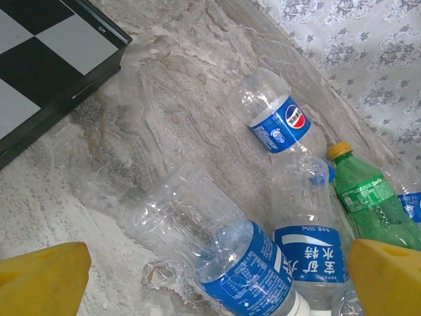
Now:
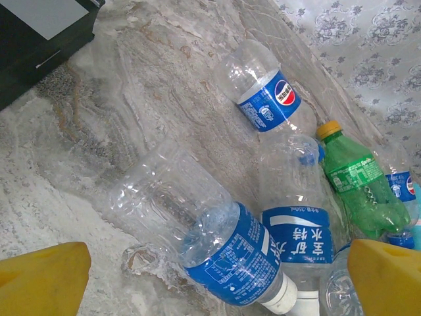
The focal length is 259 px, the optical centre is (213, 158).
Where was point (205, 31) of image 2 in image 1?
[219, 59]
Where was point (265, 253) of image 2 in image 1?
[278, 271]
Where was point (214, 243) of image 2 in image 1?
[230, 260]
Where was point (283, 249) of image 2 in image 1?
[295, 268]
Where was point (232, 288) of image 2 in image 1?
[246, 304]
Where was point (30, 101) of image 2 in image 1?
[65, 127]
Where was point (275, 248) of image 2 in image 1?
[287, 266]
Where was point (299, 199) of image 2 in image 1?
[310, 219]
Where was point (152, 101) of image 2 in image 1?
[171, 125]
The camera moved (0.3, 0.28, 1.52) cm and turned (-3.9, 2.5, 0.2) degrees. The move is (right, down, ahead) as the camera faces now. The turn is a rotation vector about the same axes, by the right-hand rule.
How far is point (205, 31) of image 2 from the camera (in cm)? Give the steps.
Same point in image 1: (219, 59)
Lens distortion: small
With the camera's turn undone = (219, 59) rotated by (3.9, -2.5, -0.2) degrees = (207, 38)
Disparity in y = 38 - 31 = 7 px, too small to triangulate
Estimated depth ≈ 31.0 cm
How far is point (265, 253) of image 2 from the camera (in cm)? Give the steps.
Same point in image 1: (278, 271)
Lens distortion: small
With the camera's turn undone = (278, 271) rotated by (3.9, -2.5, -0.2) degrees = (265, 249)
Disparity in y = 249 - 253 = -4 px, too small to triangulate
Estimated depth ≈ 17.6 cm
